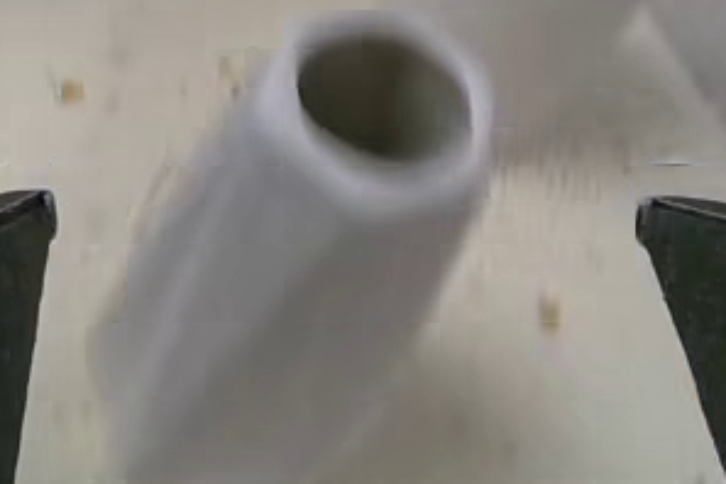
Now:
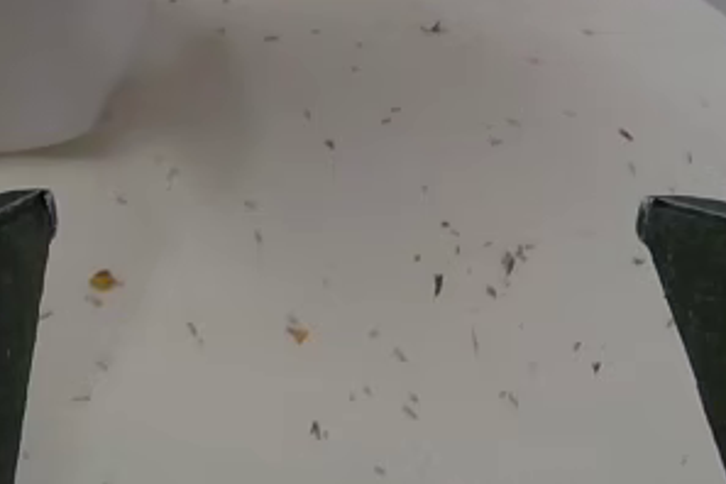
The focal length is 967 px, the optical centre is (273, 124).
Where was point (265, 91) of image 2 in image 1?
out of view
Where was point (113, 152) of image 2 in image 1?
out of view
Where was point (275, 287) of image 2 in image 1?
out of view
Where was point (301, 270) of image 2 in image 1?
out of view
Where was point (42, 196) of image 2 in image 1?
on the gripper
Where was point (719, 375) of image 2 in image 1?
on the gripper
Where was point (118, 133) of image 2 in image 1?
out of view
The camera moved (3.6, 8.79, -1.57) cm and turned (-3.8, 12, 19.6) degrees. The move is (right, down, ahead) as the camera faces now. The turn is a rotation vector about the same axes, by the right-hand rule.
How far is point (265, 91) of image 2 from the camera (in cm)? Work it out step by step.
Same point in image 1: out of view, so can't triangulate
Depth by eye: about 30.9 cm
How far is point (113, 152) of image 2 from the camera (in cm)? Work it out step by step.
Same point in image 1: out of view, so can't triangulate
Depth by eye: about 28.4 cm
